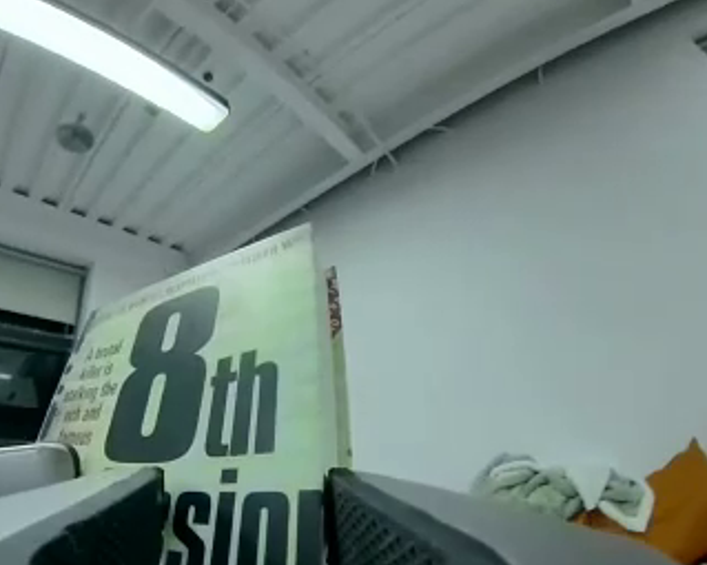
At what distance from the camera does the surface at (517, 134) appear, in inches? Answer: About 75in from the camera.
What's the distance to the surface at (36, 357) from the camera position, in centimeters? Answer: Around 179cm.
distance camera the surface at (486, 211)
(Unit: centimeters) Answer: 189cm, roughly.
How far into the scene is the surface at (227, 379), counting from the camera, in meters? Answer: That's 0.11m.
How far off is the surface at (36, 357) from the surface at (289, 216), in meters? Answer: I'd say 2.37m.
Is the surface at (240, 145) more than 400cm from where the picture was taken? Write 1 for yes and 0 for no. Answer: 0
